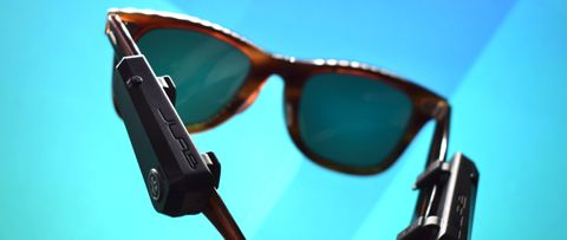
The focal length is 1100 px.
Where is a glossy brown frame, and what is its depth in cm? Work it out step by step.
Position in the image: (295, 84)
Edge pixels: (109, 13), (447, 136)
Span in pixels = sqrt((447 - 109)^2 + (136 - 13)^2) = 360 px
Real span: about 14.6 cm
Distance = focal length * real span / span in pixels = 1100 * 14.6 / 360 = 44.6 cm
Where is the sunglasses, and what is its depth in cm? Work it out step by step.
Position in the image: (312, 92)
Edge pixels: (109, 12), (444, 144)
Span in pixels = sqrt((444 - 109)^2 + (144 - 12)^2) = 360 px
Real span: about 14.9 cm
Distance = focal length * real span / span in pixels = 1100 * 14.9 / 360 = 45.5 cm
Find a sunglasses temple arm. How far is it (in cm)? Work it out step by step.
Position in the image: (432, 159)
Edge pixels: (424, 215), (448, 105)
Span in pixels = sqrt((448 - 424)^2 + (215 - 105)^2) = 113 px
Real span: about 4.3 cm
Distance = focal length * real span / span in pixels = 1100 * 4.3 / 113 = 41.9 cm
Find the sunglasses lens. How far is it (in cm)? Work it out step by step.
Position in the image: (196, 70)
Edge pixels: (148, 32), (232, 98)
Span in pixels = sqrt((232 - 148)^2 + (98 - 32)^2) = 107 px
Real span: about 4.0 cm
Distance = focal length * real span / span in pixels = 1100 * 4.0 / 107 = 41.1 cm
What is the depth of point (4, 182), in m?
0.384
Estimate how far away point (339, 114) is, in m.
0.469
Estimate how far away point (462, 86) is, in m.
0.522
